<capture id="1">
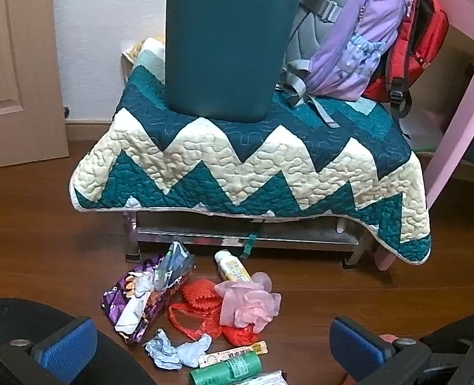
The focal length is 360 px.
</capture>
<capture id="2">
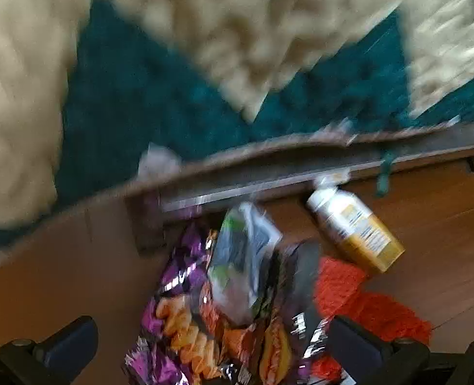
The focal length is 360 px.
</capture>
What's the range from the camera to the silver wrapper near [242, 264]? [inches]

13.4

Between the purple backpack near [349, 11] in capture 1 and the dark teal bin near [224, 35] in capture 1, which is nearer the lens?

dark teal bin

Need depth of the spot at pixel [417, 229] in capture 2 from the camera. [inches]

18.7

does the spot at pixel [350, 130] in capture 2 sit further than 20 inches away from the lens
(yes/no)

No

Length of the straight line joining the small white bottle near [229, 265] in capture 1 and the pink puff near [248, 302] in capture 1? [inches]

5.6

